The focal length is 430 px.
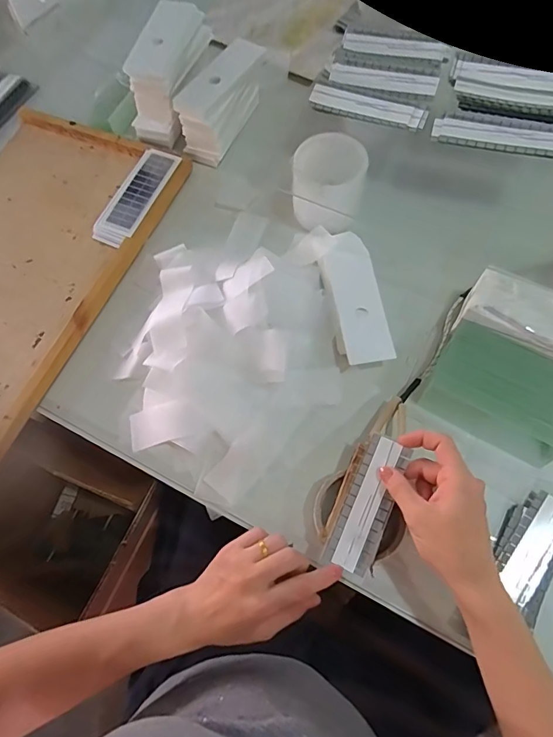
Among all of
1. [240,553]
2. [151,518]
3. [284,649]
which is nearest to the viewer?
[240,553]

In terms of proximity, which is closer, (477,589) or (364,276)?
(477,589)

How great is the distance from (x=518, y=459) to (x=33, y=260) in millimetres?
640

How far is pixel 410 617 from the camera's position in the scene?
0.409 meters

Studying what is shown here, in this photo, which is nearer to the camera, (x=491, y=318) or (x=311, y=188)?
(x=491, y=318)

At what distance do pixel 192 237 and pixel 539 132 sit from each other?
42.5 centimetres

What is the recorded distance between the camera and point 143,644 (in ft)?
1.218

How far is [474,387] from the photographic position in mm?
468

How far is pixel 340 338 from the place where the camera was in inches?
19.44

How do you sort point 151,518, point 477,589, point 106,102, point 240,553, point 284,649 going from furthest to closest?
point 151,518, point 106,102, point 284,649, point 240,553, point 477,589

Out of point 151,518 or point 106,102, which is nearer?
point 106,102

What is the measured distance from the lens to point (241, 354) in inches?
18.31

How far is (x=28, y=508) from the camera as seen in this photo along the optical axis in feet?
2.683

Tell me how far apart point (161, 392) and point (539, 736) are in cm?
41.8

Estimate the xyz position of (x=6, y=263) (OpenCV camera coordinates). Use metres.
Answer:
(-0.363, -0.140, 0.574)

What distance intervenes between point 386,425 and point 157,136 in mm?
525

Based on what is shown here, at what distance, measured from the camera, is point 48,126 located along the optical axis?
66.5 centimetres

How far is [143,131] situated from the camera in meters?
0.627

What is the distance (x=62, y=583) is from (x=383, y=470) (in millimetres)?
848

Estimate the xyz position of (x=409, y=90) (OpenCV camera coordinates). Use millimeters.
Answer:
(164, -343, 529)

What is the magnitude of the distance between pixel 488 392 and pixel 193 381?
0.319 metres

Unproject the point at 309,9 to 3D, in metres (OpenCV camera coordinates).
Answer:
(0.058, -0.626, 0.746)

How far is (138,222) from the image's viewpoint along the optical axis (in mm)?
566
